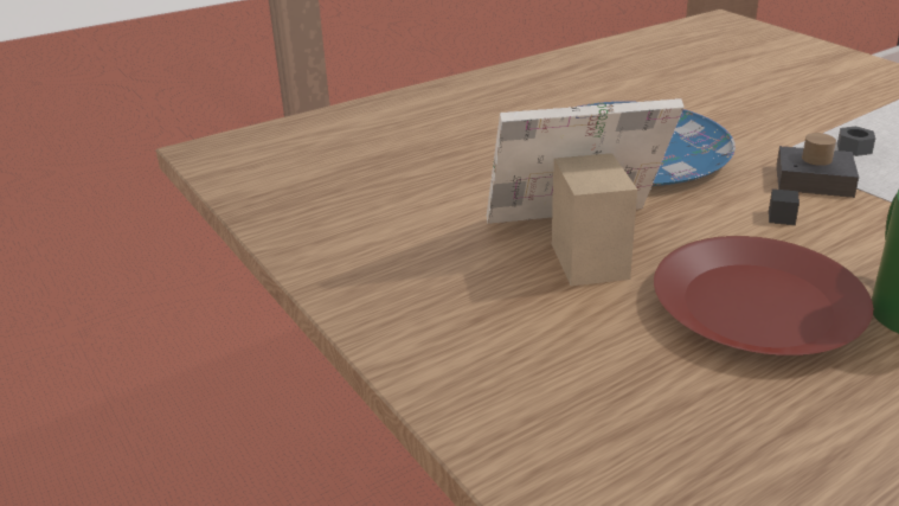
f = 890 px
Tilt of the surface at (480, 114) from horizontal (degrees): 0
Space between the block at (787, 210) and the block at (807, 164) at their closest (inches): 1.9
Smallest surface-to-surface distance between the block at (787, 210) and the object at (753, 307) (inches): 2.5
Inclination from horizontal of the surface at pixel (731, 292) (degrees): 0
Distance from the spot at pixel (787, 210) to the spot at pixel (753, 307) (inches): 6.6
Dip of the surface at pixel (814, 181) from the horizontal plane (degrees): 90
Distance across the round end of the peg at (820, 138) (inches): 1.3
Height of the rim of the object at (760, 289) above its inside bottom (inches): 0.6
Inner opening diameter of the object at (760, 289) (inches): 7.1
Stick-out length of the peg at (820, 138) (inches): 1.0
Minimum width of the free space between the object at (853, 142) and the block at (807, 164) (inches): 1.8
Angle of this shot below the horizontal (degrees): 31
